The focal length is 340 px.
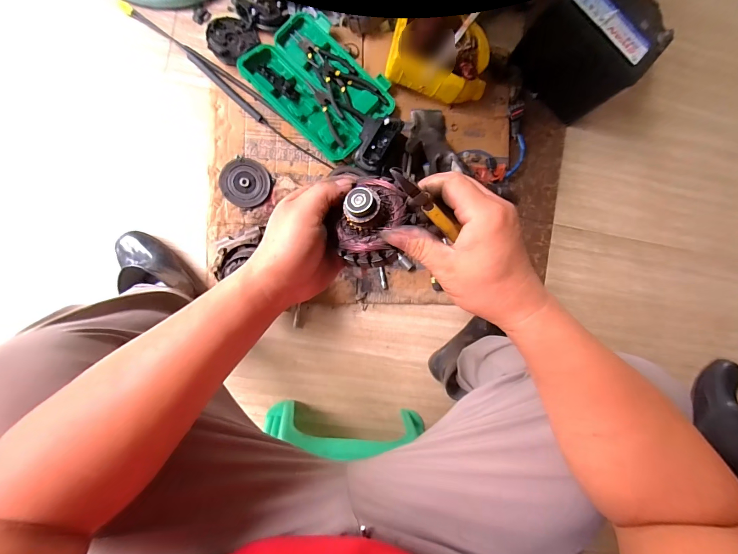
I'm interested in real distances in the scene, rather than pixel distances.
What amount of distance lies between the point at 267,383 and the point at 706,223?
4.077 feet

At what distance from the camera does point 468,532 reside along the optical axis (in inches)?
14.06

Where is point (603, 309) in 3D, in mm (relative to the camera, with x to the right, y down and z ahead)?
(609, 86, 865)

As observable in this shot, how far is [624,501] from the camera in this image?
250 millimetres

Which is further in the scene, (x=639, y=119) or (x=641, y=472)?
(x=639, y=119)

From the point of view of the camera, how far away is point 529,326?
24.5cm

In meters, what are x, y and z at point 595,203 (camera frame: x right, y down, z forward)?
(0.590, -0.190, 0.869)

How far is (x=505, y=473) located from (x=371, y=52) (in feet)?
2.89

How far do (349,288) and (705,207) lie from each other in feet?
3.37

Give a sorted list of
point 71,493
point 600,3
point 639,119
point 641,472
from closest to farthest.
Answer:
point 71,493 < point 641,472 < point 600,3 < point 639,119

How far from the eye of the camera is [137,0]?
2.560 ft

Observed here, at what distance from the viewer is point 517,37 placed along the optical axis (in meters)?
0.88

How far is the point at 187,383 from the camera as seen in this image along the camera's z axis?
0.820 ft

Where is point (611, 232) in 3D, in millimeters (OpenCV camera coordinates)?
(644, -117, 886)

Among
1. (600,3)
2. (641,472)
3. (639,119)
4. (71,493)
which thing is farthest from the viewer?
(639,119)

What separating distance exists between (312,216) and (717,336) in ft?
3.99

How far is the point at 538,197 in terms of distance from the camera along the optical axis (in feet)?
2.77

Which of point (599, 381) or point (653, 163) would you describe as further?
point (653, 163)

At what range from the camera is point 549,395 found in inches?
10.53

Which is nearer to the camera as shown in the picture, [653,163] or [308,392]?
[308,392]

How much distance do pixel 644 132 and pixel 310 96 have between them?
90.1cm

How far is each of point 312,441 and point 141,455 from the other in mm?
407

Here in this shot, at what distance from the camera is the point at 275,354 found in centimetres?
75.6
